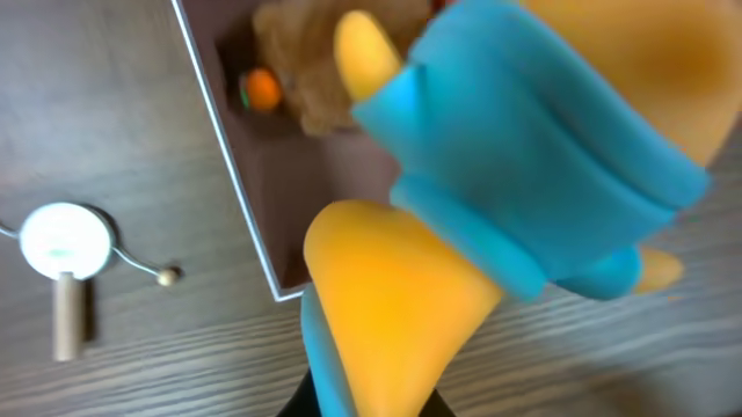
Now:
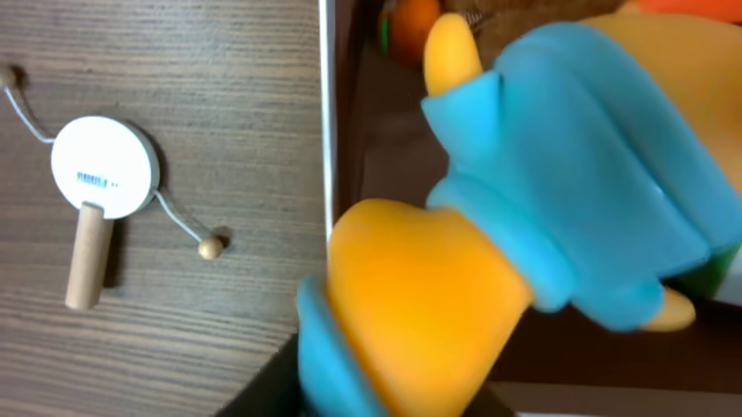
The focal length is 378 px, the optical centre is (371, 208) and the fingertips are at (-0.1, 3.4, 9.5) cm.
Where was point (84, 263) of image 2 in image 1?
[66, 319]
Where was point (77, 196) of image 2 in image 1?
[49, 269]
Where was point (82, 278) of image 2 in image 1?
[67, 332]
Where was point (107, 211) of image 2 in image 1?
[75, 274]
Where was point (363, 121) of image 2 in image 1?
[249, 154]
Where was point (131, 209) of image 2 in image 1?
[97, 266]
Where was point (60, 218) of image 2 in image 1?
[36, 295]
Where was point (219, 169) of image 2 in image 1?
[157, 218]
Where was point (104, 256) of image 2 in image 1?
[82, 313]
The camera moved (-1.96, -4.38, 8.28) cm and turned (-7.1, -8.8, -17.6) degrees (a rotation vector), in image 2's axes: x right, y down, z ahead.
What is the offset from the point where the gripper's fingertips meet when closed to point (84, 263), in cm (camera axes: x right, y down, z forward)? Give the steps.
Same point in image 1: (66, 319)
Lens distortion: small
With the camera's turn undone = (66, 319) rotated by (7.1, 8.8, 17.6) degrees = (145, 185)
Parallax in y = 185 - 263 = -78 px
Pixels from centre = 185 - 208 = -23 px
Depth = (focal length * move down - pixels from centre * move ahead) / parallax = (378 * (-4.38) - (-23) * 8.28) / (-78) = (-1655.64 - (-190.44)) / (-78) = -1465.2 / (-78) = 18.8 cm
Right of the camera: about -14.5 cm
Down from the camera: about 2.8 cm
Offset = (right, down, depth) - fingertips = (-14.5, 2.8, 18.8) - (-0.1, 3.4, 9.5) = (-14.4, -0.6, 9.3) cm
Between the fingers? no
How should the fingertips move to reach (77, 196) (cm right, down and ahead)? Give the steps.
Same point in image 1: (49, 269)
Lens distortion: small
With the camera's turn undone = (49, 269) rotated by (7.1, 8.8, 17.6) degrees = (141, 137)
Parallax in x = 141 - 77 = 64 px
Pixels from centre = 141 - 371 = -230 px
Depth = (focal length * move right - pixels from centre * move ahead) / parallax = (378 * (-1.96) - (-230) * 8.28) / 64 = (-740.88 - (-1904.4)) / 64 = 1163.52 / 64 = 18.2 cm
Right of the camera: about -14.4 cm
Down from the camera: about -0.6 cm
Offset = (right, down, depth) - fingertips = (-14.4, -0.6, 18.2) - (-0.1, 3.4, 9.5) = (-14.3, -4.0, 8.7) cm
Between the fingers? no
